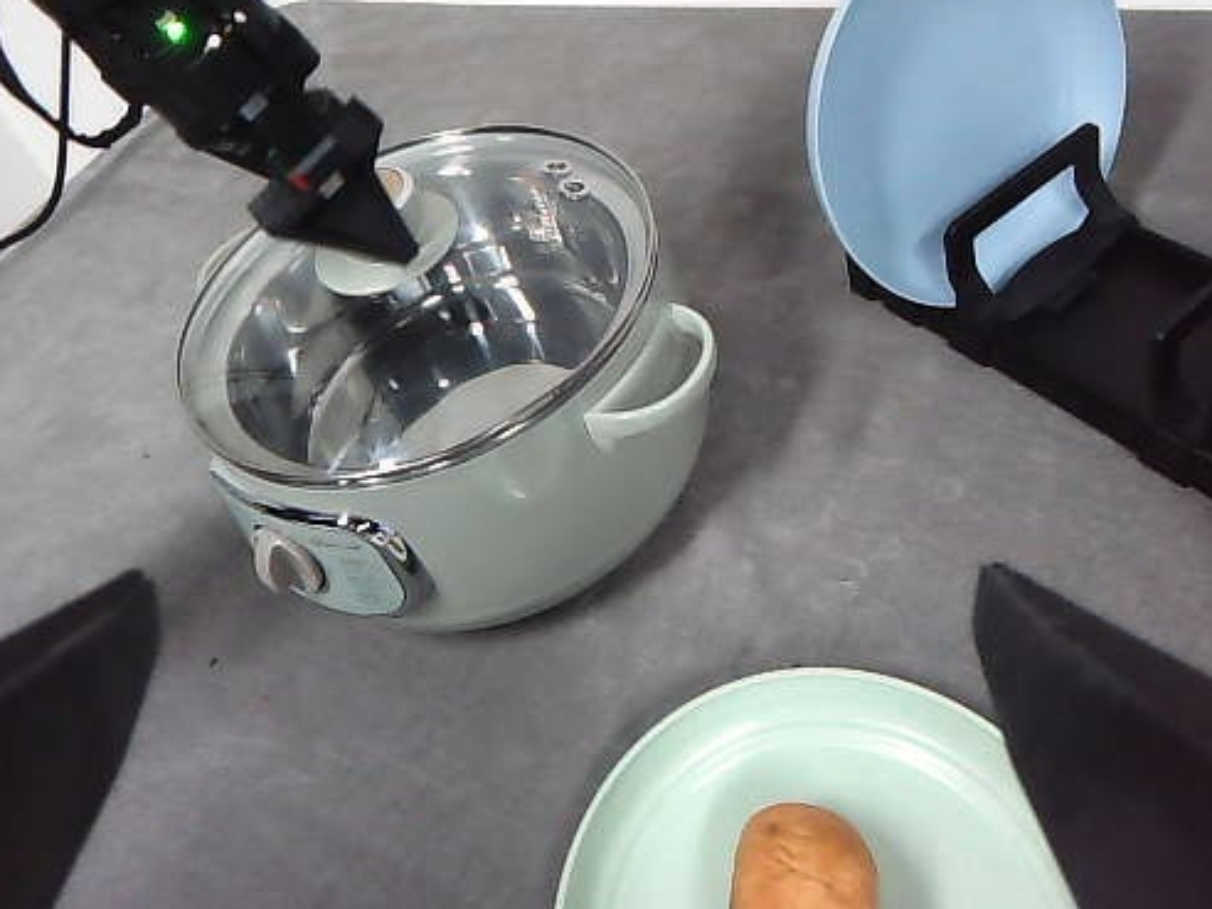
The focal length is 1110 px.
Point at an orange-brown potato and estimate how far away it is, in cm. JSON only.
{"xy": [804, 875], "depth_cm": 38.4}
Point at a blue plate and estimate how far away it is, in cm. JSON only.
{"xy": [974, 45], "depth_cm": 58.0}
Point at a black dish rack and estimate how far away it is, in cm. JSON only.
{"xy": [1198, 363], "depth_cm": 53.0}
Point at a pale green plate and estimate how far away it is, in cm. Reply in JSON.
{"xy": [875, 747], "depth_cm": 45.0}
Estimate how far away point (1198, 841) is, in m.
0.081
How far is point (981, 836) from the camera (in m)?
0.419
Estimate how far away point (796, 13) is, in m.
0.866
